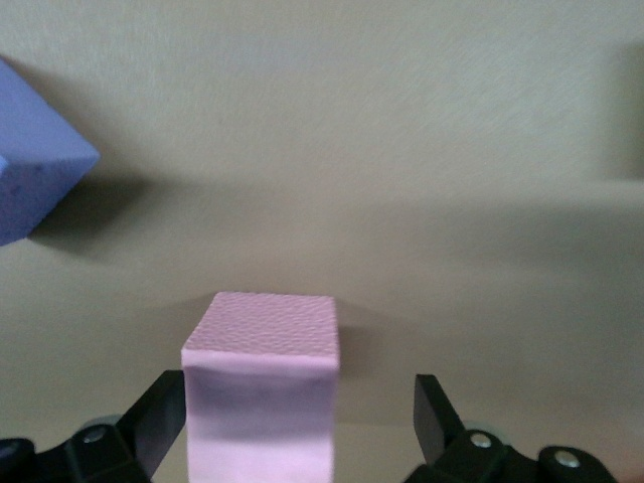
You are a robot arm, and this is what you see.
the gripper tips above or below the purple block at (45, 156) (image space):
below
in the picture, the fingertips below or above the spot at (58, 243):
below
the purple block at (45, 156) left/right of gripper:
left
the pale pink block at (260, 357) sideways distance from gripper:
1.3 centimeters to the left
